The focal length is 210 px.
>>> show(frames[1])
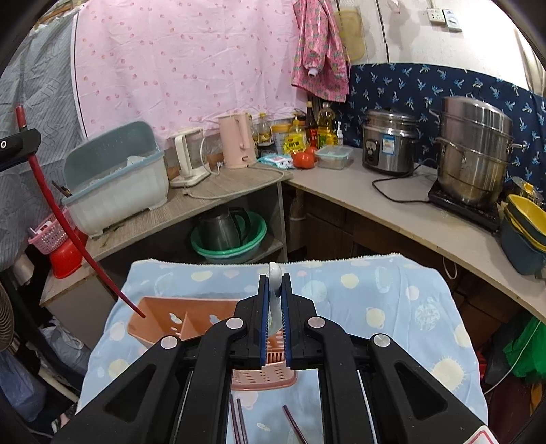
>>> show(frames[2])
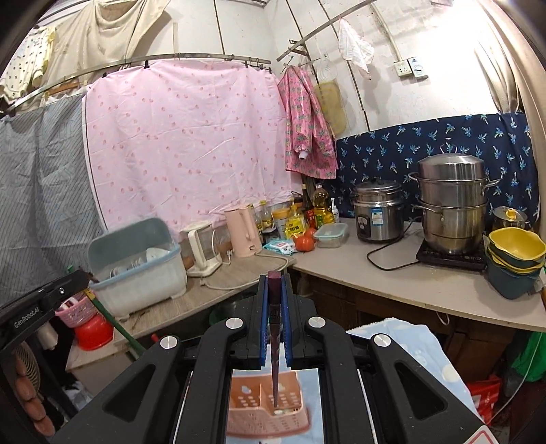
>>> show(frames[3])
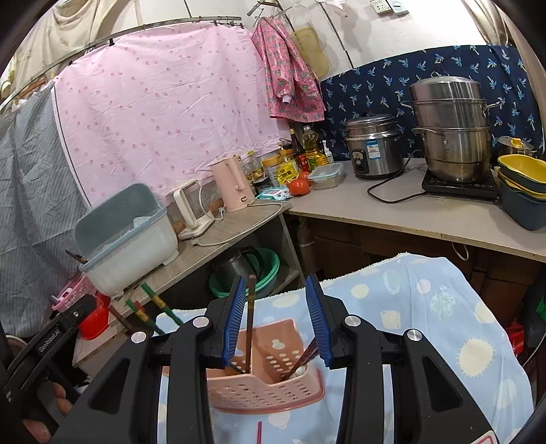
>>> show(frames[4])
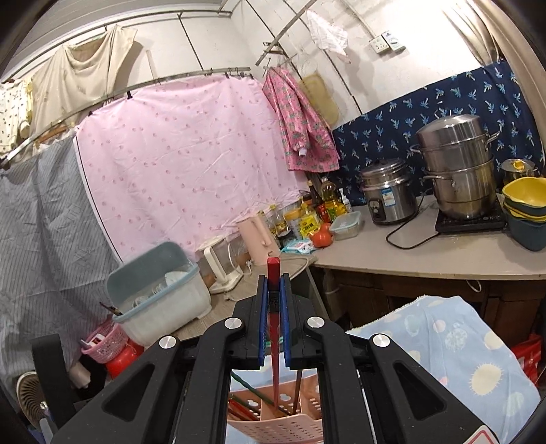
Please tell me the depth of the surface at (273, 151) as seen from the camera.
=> The scene depth at the surface at (273, 151) is 127.2 cm.
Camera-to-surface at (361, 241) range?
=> Measured from the camera, the surface at (361, 241) is 85.6 cm away.
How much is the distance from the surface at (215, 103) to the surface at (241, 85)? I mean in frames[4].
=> The real-world distance between the surface at (215, 103) and the surface at (241, 85) is approximately 27.3 cm.
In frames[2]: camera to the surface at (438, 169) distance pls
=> The surface at (438, 169) lies at roughly 48.5 cm from the camera.
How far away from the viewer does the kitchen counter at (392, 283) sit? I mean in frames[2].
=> The range from the camera to the kitchen counter at (392, 283) is 58.8 cm.
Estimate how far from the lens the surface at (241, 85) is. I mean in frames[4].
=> From where the picture was taken, the surface at (241, 85) is about 116.5 cm away.
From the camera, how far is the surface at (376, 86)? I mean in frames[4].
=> From the lens, the surface at (376, 86) is about 87.5 cm away.
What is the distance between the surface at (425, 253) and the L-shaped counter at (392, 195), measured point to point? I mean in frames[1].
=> The direct distance between the surface at (425, 253) and the L-shaped counter at (392, 195) works out to 23.4 cm.
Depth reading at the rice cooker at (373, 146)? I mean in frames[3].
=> The rice cooker at (373, 146) appears at a camera distance of 72.3 cm.
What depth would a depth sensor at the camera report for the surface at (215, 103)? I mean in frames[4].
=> Along the camera's viewing axis, the surface at (215, 103) is 106.3 cm out.
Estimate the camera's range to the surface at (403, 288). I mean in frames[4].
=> As far as I can tell, the surface at (403, 288) is 64.8 cm from the camera.
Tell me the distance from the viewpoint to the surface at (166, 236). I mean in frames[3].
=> The surface at (166, 236) has a depth from the camera of 67.7 cm.
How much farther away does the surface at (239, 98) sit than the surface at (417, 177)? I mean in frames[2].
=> How much farther the surface at (239, 98) is than the surface at (417, 177) from the camera: 47.7 cm.
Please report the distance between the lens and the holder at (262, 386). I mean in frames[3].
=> The holder at (262, 386) lies at roughly 18.8 cm from the camera.
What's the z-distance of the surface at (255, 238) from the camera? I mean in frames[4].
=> Along the camera's viewing axis, the surface at (255, 238) is 100.0 cm out.
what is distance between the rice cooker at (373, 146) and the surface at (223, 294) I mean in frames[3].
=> As the crow flies, the rice cooker at (373, 146) to the surface at (223, 294) is 85.1 cm.
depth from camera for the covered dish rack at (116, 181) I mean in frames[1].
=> The camera's distance to the covered dish rack at (116, 181) comes out to 50.7 cm.
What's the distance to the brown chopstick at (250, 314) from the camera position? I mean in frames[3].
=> Measured from the camera, the brown chopstick at (250, 314) is 21.9 cm away.
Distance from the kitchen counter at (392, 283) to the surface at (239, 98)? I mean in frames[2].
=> Between the surface at (239, 98) and the kitchen counter at (392, 283), the distance is 122.9 cm.
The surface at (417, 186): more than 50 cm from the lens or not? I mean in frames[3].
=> Yes
